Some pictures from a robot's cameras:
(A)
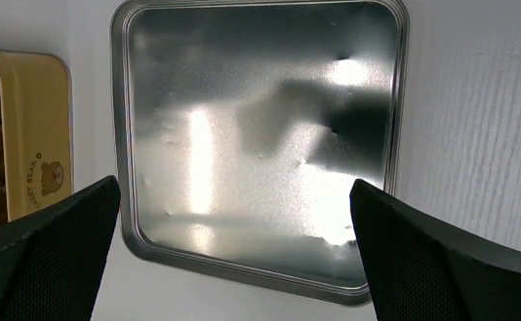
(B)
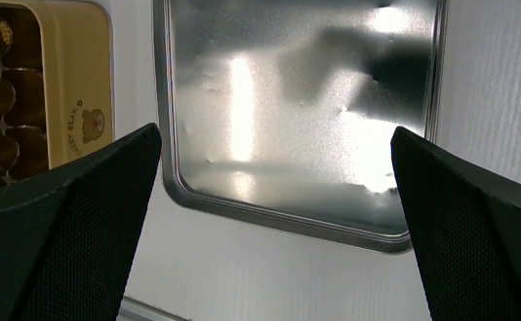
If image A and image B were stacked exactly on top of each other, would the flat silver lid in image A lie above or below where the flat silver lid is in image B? below
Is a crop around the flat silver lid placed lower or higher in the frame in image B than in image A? higher
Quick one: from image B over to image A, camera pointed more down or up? up
